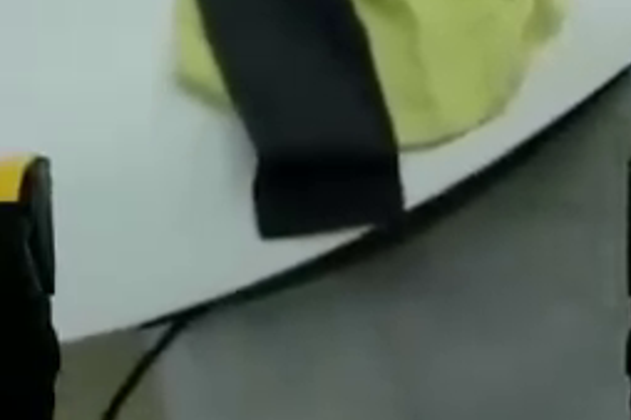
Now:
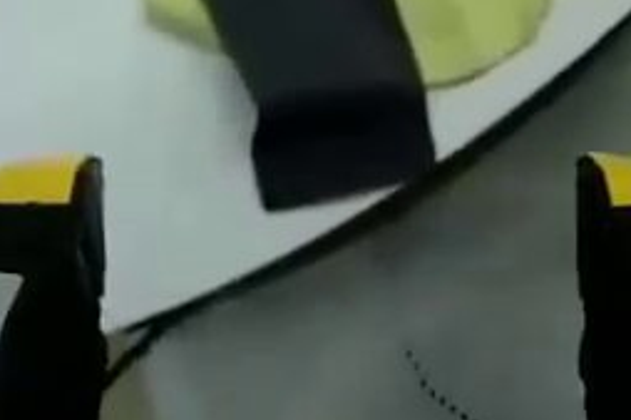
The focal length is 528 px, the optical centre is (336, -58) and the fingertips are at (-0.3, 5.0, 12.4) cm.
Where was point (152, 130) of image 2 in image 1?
[173, 169]
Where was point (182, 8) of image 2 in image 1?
[203, 76]
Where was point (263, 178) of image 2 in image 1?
[261, 212]
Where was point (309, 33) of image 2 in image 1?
[303, 101]
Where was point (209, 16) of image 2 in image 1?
[224, 83]
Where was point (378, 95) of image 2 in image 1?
[359, 154]
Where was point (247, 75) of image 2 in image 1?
[252, 132]
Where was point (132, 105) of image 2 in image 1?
[158, 149]
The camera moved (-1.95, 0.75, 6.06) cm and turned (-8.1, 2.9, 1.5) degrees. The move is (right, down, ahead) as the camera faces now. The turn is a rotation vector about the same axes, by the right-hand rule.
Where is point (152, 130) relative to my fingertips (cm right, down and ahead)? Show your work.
Match in image 1: (173, 169)
Lens distortion: too large to triangulate
Depth ≈ 21.0 cm
Right of the camera ≈ -8.0 cm
Down from the camera ≈ 8.2 cm
From the fingertips = (right, down, depth) − fingertips = (-8.0, 8.2, 21.0) − (-0.3, 5.0, 12.4) = (-7.7, 3.2, 8.6) cm
Is that point where the fingertips would close? no
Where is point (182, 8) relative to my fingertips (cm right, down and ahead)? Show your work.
Match in image 1: (203, 76)
Lens distortion: small
Corrected for the turn = (203, 76) rotated by (8.1, -2.9, -1.5) degrees = (181, 4)
Shift in y = 4 − 8 = -4 px, too small to triangulate
Depth ≈ 23.6 cm
Right of the camera ≈ -7.1 cm
Down from the camera ≈ 3.1 cm
From the fingertips = (right, down, depth) − fingertips = (-7.1, 3.1, 23.6) − (-0.3, 5.0, 12.4) = (-6.8, -1.9, 11.2) cm
Is that point where the fingertips would close? no
